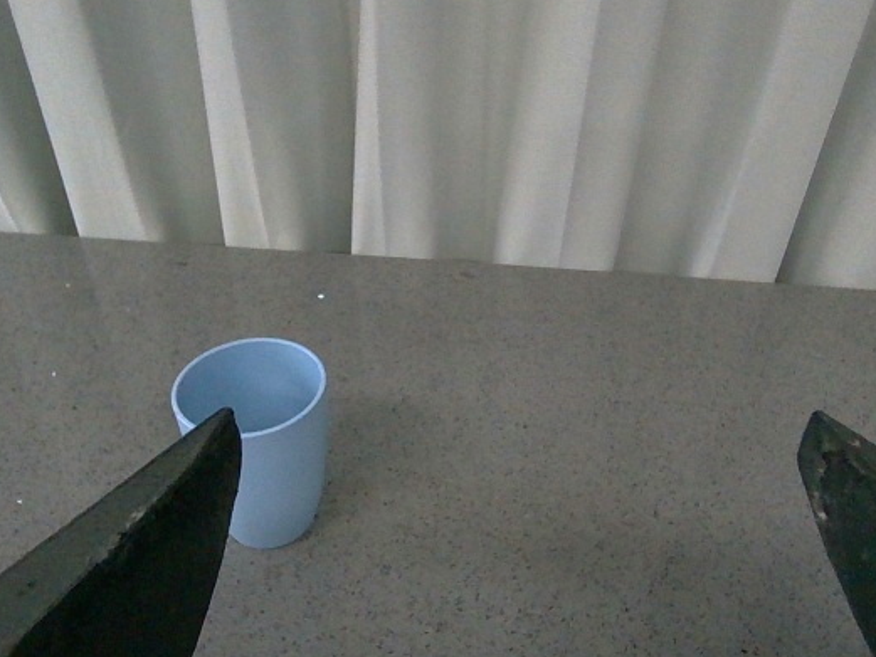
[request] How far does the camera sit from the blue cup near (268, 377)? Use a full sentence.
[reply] The camera sees the blue cup at a depth of 395 mm.
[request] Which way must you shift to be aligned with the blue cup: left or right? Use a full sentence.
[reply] The side of the gripper that the blue cup is on is the left.
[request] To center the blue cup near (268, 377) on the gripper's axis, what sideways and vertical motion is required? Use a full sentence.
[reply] In gripper coordinates, pointing the fingers straight at the blue cup near (268, 377) calls for a shift of 117 mm left and 171 mm down.
